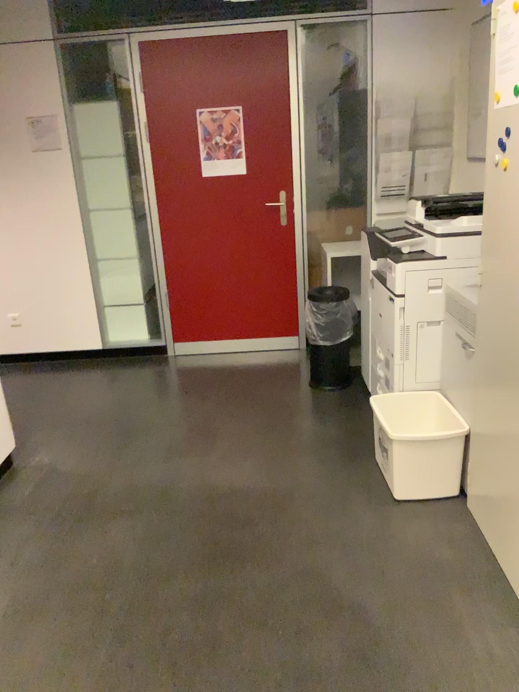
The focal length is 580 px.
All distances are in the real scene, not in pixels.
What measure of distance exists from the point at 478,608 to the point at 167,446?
65.5 inches

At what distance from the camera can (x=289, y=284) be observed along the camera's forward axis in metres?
4.12

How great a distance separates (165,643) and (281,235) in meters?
2.82

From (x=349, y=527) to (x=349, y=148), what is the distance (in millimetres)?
2674

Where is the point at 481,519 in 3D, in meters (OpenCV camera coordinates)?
(0.83, 0.67, 2.16)

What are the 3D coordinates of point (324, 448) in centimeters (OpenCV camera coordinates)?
(32, 54, 284)

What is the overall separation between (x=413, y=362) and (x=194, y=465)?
1.15 metres

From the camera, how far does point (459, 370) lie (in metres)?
2.35

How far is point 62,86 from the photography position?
148 inches

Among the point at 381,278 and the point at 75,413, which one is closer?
the point at 381,278

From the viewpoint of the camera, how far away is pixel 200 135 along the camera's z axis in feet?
12.6

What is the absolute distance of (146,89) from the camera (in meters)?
3.77

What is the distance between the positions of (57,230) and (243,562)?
283cm

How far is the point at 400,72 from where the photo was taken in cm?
368

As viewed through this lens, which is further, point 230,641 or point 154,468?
point 154,468

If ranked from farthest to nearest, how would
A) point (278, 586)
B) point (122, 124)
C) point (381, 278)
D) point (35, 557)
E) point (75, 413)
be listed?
point (122, 124) → point (75, 413) → point (381, 278) → point (35, 557) → point (278, 586)

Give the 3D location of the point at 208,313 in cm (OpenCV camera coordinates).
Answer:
(-37, -18, 423)

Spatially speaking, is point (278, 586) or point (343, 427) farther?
point (343, 427)

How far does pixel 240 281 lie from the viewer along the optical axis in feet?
13.6

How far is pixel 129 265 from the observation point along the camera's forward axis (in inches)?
167

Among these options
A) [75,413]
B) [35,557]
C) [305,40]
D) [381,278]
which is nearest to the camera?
[35,557]

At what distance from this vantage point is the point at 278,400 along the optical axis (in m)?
3.43

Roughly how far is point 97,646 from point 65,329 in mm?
2872
